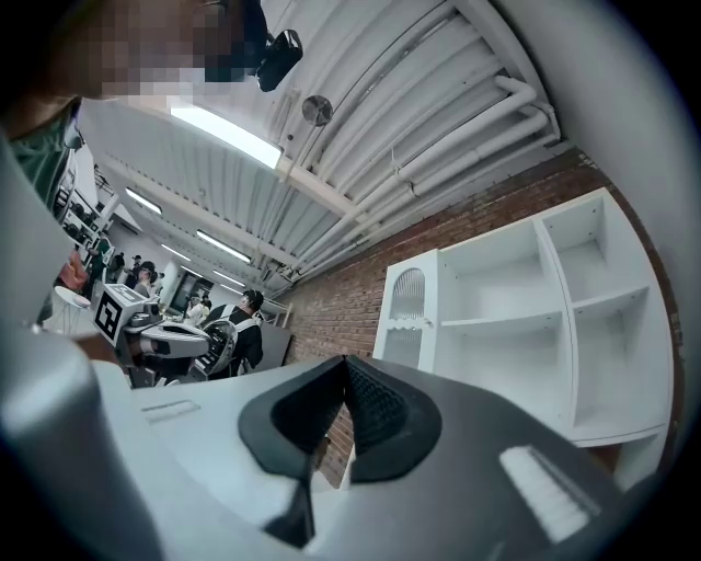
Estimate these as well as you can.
Tell me the distance from the viewpoint to the point at (x=435, y=147). In feet, please.
2.4 feet

Not the pixel distance, the real one: how far is the cabinet door at (x=403, y=316) from the point at (x=330, y=316) (feet)?
4.2 feet

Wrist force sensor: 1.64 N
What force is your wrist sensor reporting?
1.64 N

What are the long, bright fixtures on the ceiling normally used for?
Lighting the room

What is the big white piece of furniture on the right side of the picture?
It is a white shelving unit with open compartments.

The cabinet door at (x=403, y=316) or the point at (x=255, y=218): which one is farther away from the camera?
The point at (x=255, y=218)

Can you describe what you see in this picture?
A gripper's dark jaws are in the foreground of a busy indoor room with a white shelving unit against a brick wall, several people in the background, and pipes and lights along a white ceiling.

